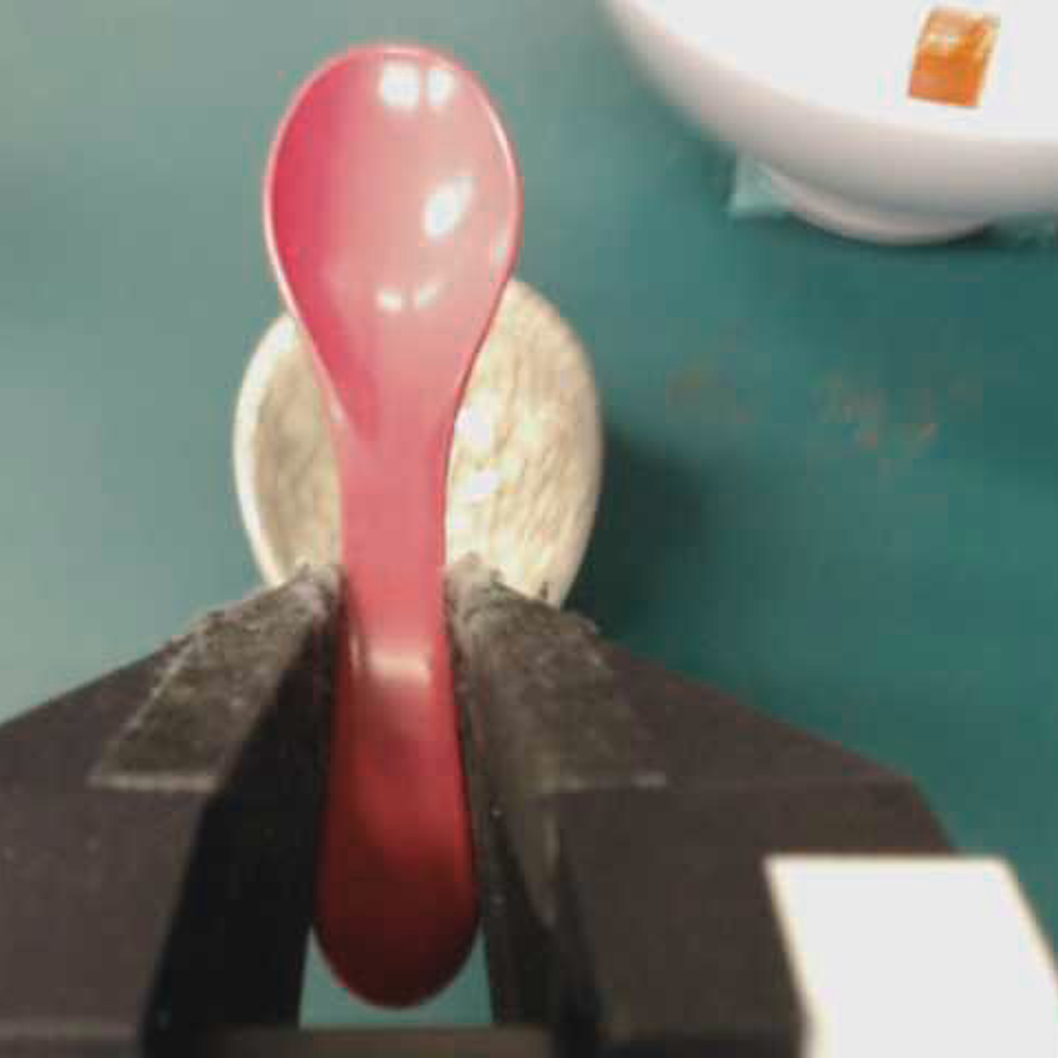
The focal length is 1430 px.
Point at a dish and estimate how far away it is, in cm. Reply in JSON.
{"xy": [530, 441], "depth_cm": 26.4}
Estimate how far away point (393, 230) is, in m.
0.166
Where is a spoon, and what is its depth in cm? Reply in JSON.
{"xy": [386, 441], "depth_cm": 16.2}
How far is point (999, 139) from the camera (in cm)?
22.5
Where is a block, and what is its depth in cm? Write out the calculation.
Pixel: (951, 58)
Edges: (916, 50), (987, 64)
Apparent span = √((987 − 916)² + (64 − 50)²) = 72 px
Actual span ≈ 1.5 cm
Distance from the camera = focal length × actual span / apparent span = 1430 × 1.5 / 72 = 29.8 cm
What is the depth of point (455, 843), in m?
0.152
